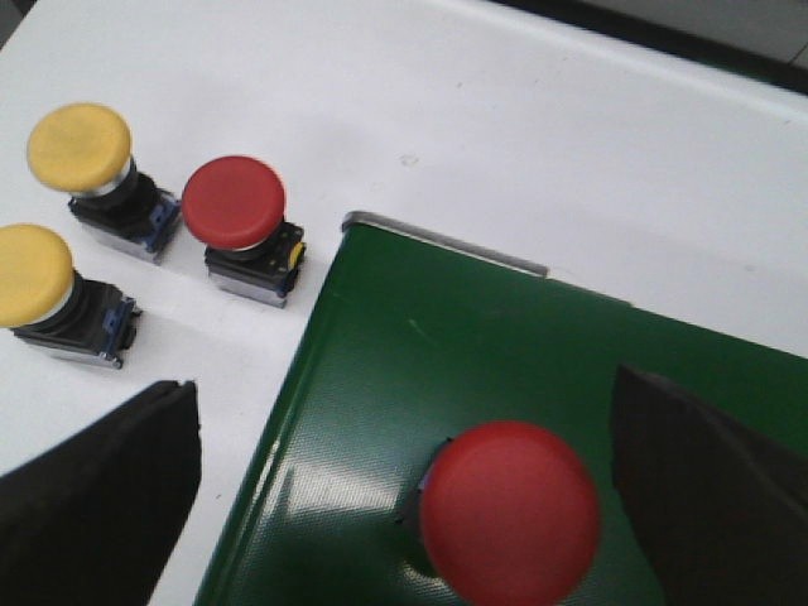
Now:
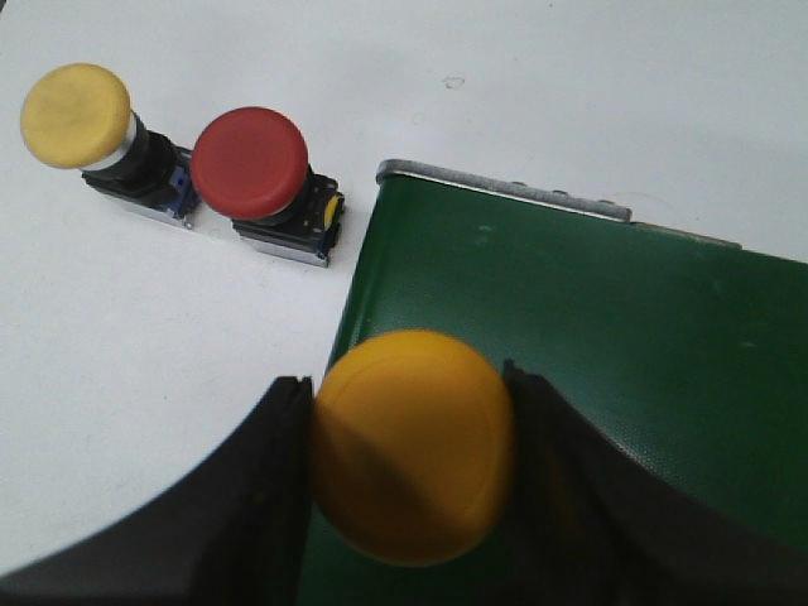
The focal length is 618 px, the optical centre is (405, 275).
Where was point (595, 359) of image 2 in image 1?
[514, 388]
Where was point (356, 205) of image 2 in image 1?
[315, 255]
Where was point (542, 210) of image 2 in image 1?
[477, 263]
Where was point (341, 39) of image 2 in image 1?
[314, 115]
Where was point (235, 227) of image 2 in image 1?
[206, 262]
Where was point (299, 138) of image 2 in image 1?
[280, 185]
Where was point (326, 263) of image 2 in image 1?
[283, 304]
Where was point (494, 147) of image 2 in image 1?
[439, 218]
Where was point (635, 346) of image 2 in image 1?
[547, 379]
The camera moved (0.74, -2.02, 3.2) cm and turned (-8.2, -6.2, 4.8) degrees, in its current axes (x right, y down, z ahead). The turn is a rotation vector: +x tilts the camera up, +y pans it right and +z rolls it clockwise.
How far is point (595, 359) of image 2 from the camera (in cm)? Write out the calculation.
Same point in image 1: (514, 388)
Lens distortion: small
With the camera's turn undone = (514, 388) rotated by (8.2, 6.2, -4.8) degrees = (588, 288)
Shift in y = 288 − 359 = -71 px
Pixels from centre = 288 − 275 = 13 px
Depth = (focal length × move down − pixels from centre × move ahead) ÷ shift = (618 × (-2.02) − 13 × 3.2) ÷ (-71) = (-1248.36 − 41.6) ÷ (-71) = -1289.96 ÷ (-71) = 18.2 cm
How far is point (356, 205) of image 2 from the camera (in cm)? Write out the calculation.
Same point in image 1: (315, 255)
Lens distortion: small
With the camera's turn undone = (315, 255) rotated by (8.2, 6.2, -4.8) degrees = (377, 171)
Shift in y = 171 − 205 = -34 px
Pixels from centre = 171 − 275 = -104 px
Depth = (focal length × move down − pixels from centre × move ahead) ÷ shift = (618 × (-2.02) − (-104) × 3.2) ÷ (-34) = (-1248.36 − (-332.8)) ÷ (-34) = -915.56 ÷ (-34) = 26.9 cm
